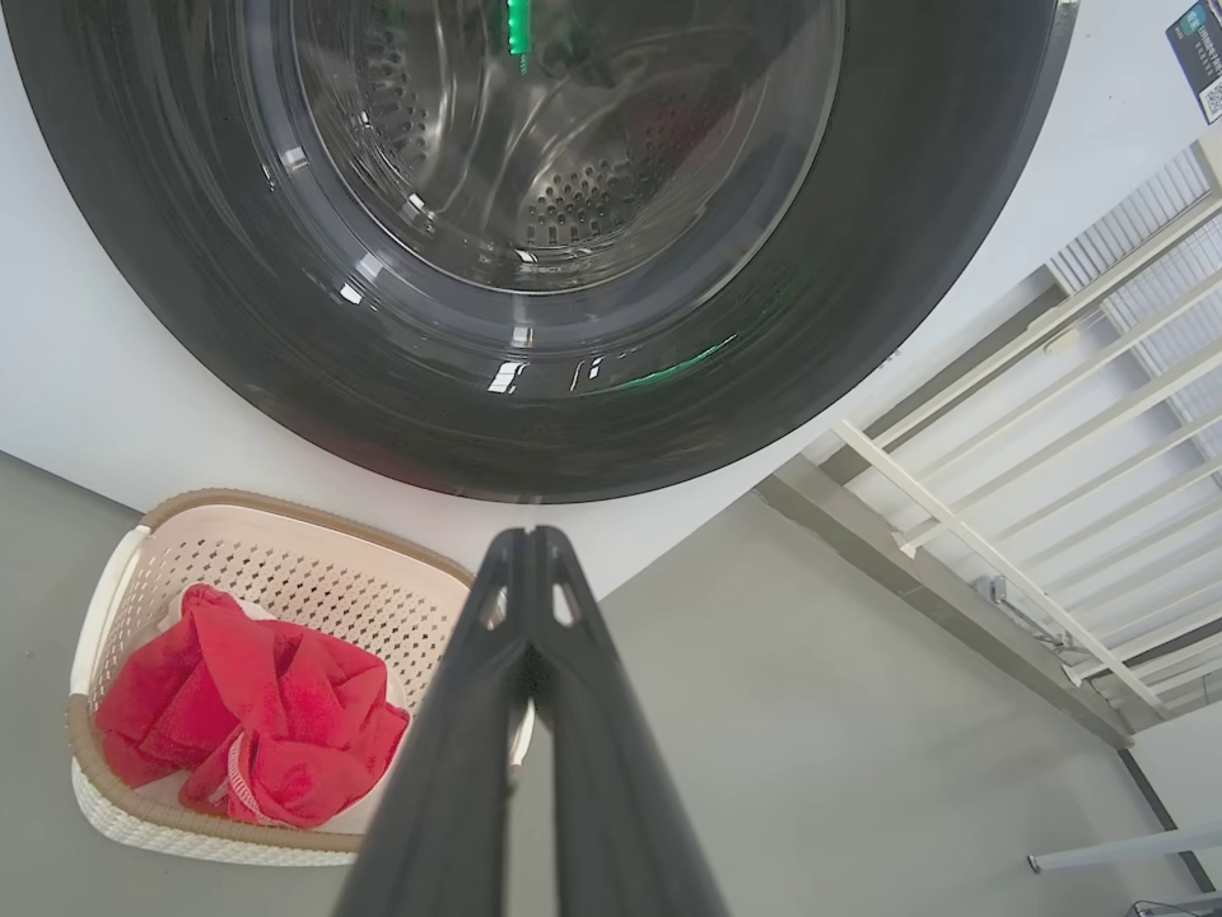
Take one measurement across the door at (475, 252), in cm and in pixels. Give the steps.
Physical size ≈ 46.9 cm
Opposite edges: (107, 252), (975, 252)
Size in the image = 975 − 107 = 868 px
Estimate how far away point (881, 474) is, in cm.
160.3
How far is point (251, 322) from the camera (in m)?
0.382
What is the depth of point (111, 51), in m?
0.285
